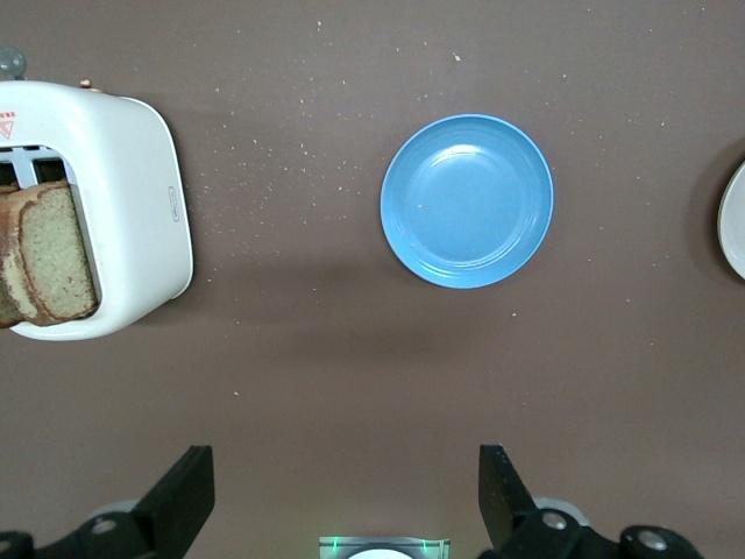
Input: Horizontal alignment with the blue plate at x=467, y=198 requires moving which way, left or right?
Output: right
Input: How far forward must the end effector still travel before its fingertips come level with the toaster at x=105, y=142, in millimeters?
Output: around 228 mm
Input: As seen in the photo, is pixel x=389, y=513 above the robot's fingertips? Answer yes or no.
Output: no
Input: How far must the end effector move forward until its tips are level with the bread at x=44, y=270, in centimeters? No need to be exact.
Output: around 18 cm
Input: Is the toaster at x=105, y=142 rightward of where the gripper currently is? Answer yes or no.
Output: no
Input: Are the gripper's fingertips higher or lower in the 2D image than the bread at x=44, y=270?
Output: lower
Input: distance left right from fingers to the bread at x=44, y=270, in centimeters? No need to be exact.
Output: 24 cm to the left
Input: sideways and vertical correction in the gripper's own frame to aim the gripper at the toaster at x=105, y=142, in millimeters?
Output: 219 mm to the left / 162 mm up
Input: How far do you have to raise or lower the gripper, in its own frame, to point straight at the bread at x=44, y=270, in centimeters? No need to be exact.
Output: 6 cm up
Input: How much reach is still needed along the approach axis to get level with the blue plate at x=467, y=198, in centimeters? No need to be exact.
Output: around 38 cm
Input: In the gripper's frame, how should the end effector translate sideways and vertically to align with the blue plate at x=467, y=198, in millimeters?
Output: 116 mm to the right / 130 mm up
